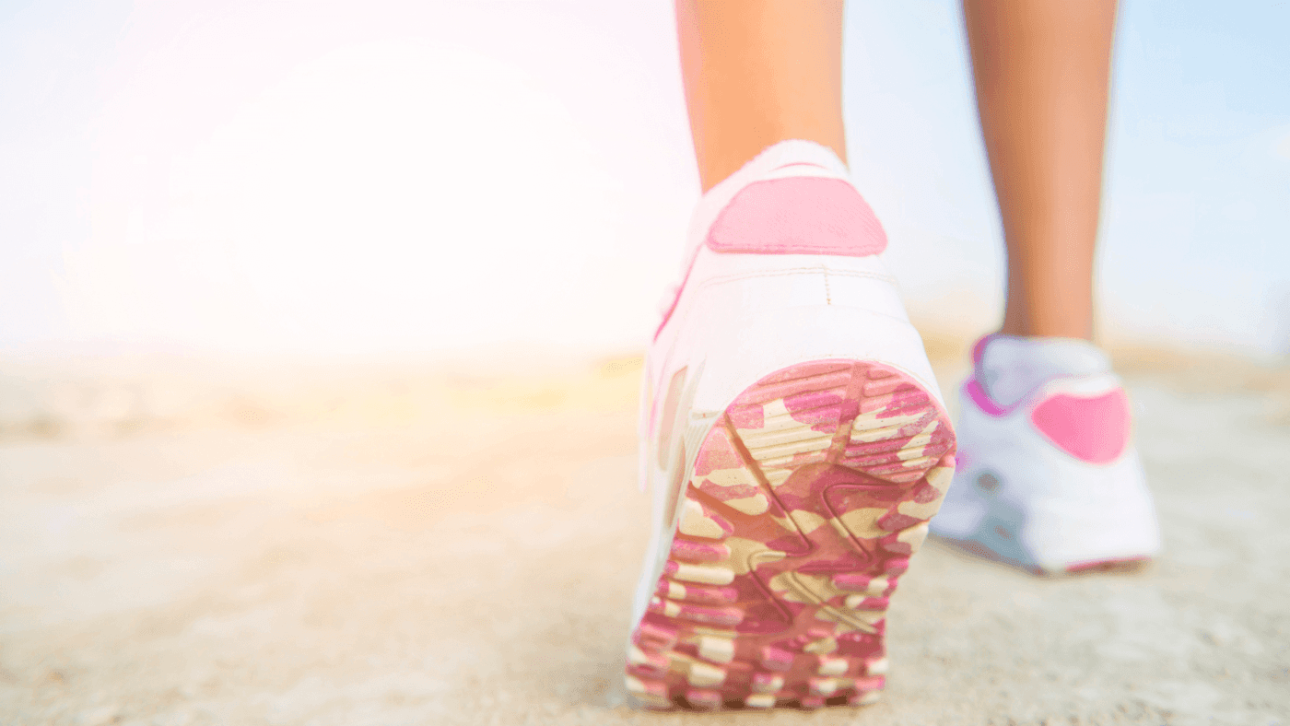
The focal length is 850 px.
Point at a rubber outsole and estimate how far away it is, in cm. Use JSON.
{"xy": [793, 541], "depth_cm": 26.3}
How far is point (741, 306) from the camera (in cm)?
27.4
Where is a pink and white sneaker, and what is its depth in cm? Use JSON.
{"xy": [780, 450], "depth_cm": 25.4}
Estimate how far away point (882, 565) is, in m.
0.269
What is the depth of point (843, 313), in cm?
26.5
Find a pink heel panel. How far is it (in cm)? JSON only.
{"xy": [797, 219], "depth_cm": 28.2}
